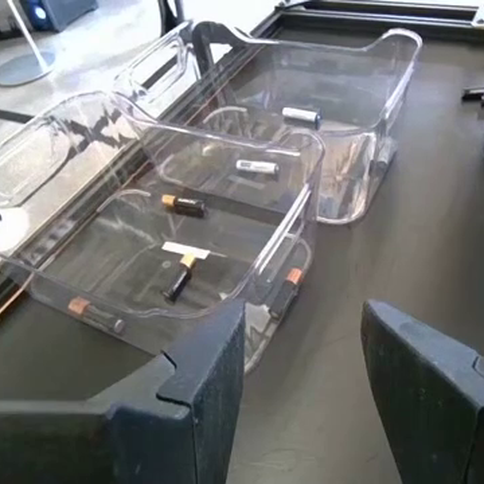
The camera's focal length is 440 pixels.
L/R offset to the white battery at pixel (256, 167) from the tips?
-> Left 1.9 cm.
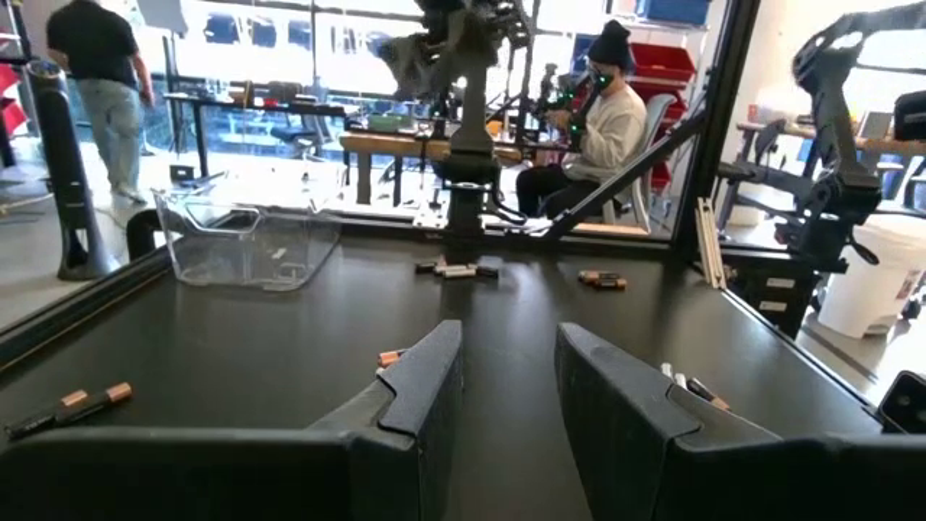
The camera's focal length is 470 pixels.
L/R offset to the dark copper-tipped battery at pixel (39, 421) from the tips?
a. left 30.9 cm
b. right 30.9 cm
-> a
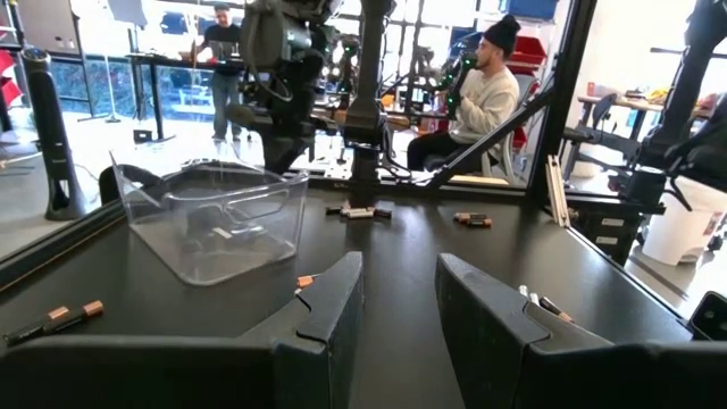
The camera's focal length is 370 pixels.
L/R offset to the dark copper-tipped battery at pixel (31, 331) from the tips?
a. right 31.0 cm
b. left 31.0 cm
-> b
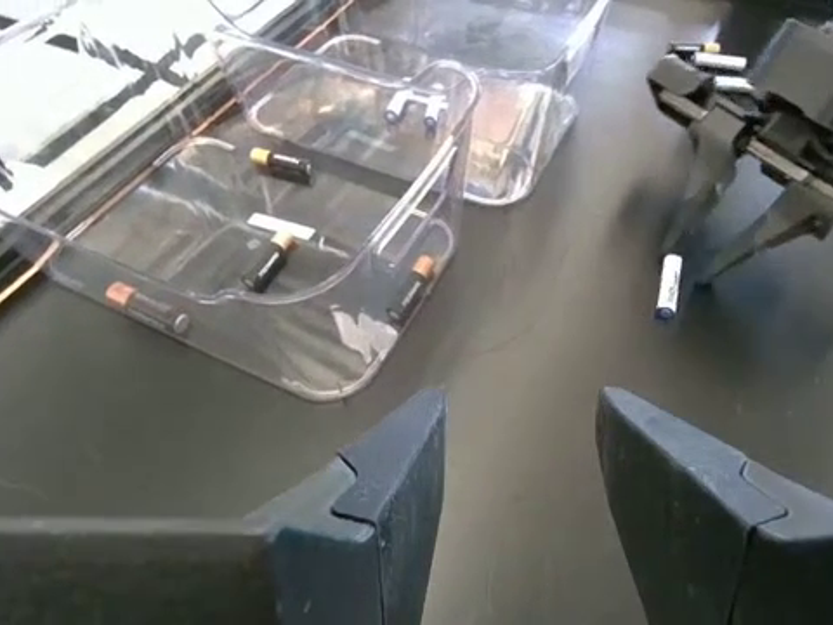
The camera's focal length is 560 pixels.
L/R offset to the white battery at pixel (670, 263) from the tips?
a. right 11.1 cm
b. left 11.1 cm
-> a
